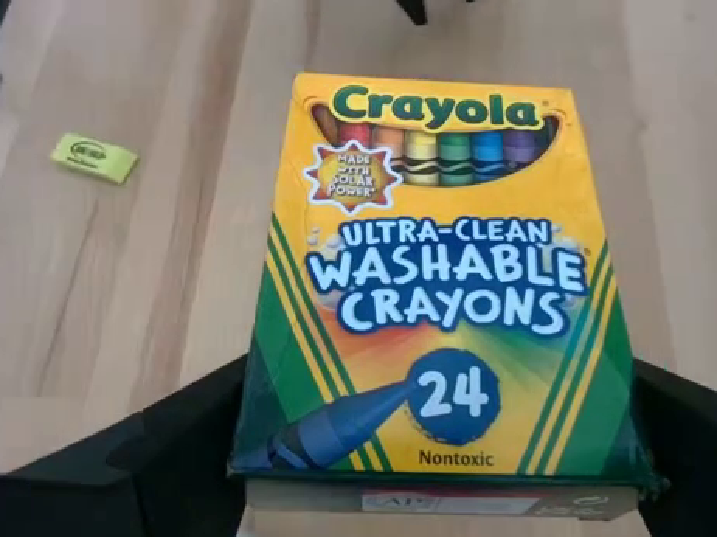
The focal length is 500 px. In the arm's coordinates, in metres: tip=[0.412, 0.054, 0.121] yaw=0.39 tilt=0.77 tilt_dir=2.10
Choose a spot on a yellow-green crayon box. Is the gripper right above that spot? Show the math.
Yellow-green crayon box: at (433, 264)
Spot straight below the gripper: (429, 367)
Error right in the picture ≈ 0.003 m
Error up in the picture ≈ 0.014 m
Picture right, in the arm's axes = (cos(yaw), sin(yaw)) = (cos(0.39), sin(0.39)) = (0.925, 0.380)
Picture up, in the arm's axes = (-sin(yaw), cos(yaw)) = (-0.380, 0.925)
Move = error right × picture right + error up × picture up = 0.003 × (0.925, 0.380) + 0.014 × (-0.380, 0.925) = (-0.003, 0.014) m
Target = tip + move = (0.412, 0.054) + (-0.003, 0.014) = (0.409, 0.068) m
Length of the move = √((-0.003)² + 0.014²) = 0.014 m
Lined up (within 0.02 m)? 0.014 < 0.02, so yes
